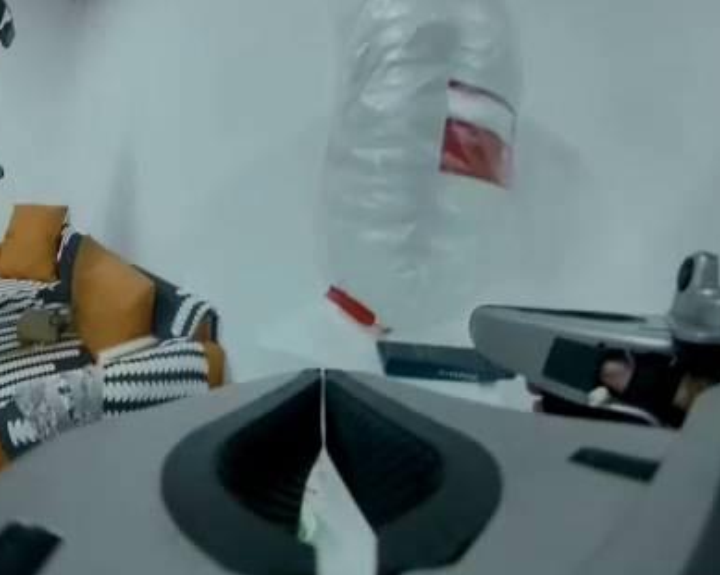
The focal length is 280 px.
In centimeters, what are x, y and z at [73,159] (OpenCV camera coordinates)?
(-172.4, -69.7, 105.0)

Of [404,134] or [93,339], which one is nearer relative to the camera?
[404,134]

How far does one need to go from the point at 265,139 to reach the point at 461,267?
0.61 meters

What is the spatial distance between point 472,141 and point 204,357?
81.2cm

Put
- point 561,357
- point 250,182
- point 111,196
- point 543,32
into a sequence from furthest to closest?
point 111,196 > point 250,182 > point 543,32 > point 561,357

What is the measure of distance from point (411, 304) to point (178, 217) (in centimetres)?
84.7

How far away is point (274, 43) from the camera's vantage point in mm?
569

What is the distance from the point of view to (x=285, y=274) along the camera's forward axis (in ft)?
2.30

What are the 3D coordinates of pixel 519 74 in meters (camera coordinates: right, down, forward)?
(0.218, -0.264, 0.276)

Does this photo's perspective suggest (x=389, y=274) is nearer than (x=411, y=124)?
No

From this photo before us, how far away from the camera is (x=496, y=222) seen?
12.58 inches

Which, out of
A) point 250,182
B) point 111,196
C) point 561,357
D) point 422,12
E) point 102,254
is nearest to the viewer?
point 561,357

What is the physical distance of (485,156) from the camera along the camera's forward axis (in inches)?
10.44

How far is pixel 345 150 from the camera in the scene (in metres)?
0.30

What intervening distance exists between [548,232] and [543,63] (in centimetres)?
34.4

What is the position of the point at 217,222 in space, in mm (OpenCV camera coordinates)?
(-421, -183, 742)

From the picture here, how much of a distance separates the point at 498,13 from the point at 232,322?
915 millimetres

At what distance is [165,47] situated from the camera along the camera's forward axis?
0.69 m

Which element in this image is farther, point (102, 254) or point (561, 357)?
point (102, 254)

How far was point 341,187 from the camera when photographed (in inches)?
12.26

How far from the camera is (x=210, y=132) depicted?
692 millimetres

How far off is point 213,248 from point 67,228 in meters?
1.41

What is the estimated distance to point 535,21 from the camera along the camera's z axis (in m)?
0.38
